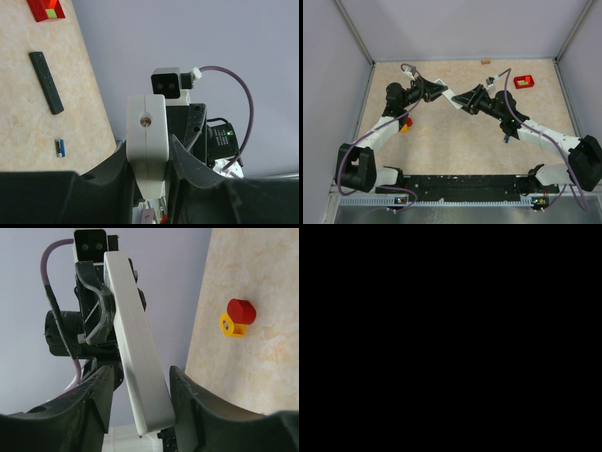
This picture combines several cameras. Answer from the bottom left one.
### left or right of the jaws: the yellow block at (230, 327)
I'd say right.

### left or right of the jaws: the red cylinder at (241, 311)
I'd say right.

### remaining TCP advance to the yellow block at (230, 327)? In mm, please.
Something like 227 millimeters.

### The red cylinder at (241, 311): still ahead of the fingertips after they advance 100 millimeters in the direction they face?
yes

